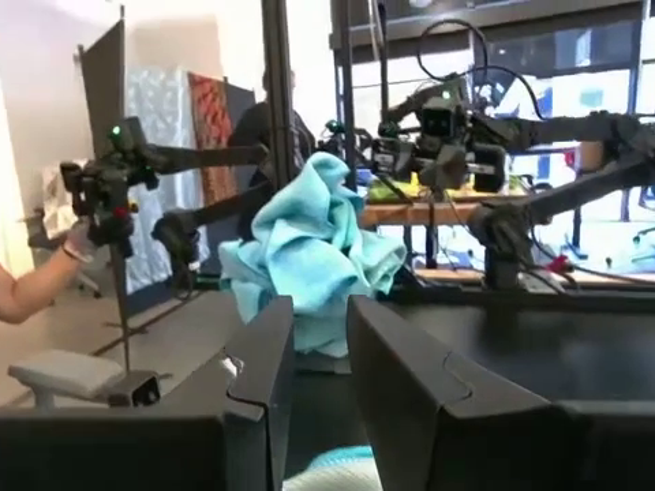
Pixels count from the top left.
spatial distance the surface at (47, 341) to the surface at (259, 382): 3.3 meters
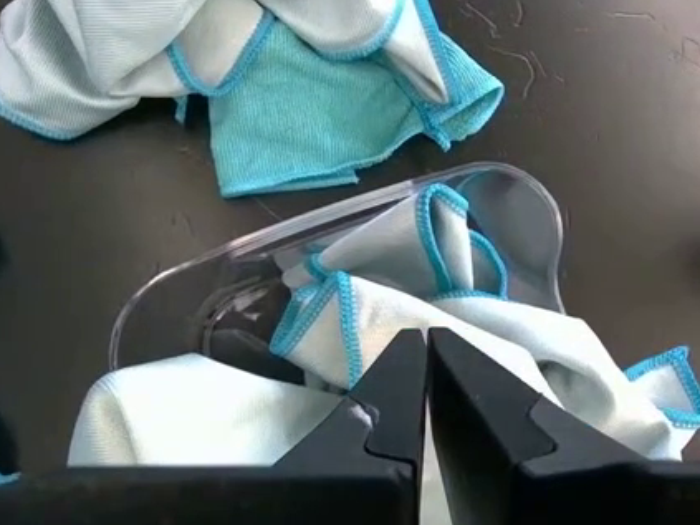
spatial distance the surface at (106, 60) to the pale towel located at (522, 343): 0.2 meters
